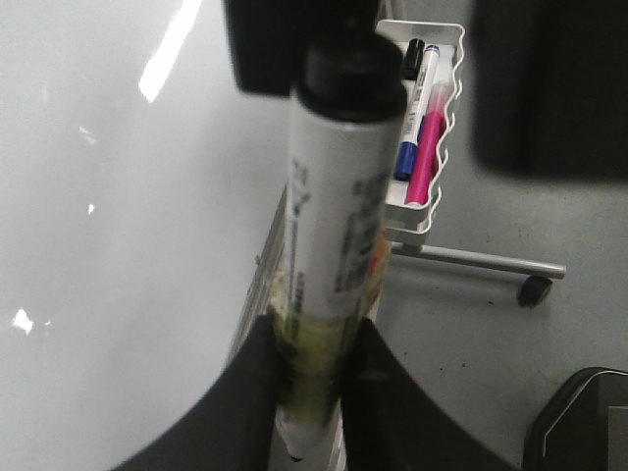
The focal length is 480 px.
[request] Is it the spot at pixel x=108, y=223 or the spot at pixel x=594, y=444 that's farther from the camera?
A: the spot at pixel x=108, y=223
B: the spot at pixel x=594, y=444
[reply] B
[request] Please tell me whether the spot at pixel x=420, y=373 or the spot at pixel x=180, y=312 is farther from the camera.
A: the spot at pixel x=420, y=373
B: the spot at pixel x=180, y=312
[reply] A
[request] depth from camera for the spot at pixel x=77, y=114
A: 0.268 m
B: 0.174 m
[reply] B
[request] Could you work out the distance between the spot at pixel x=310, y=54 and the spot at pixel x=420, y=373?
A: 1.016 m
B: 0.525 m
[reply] A
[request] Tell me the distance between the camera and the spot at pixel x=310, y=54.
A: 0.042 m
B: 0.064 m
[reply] B
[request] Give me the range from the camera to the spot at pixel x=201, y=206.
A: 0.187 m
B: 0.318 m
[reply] A
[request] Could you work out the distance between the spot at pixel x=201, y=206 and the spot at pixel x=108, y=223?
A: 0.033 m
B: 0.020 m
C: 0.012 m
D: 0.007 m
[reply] A
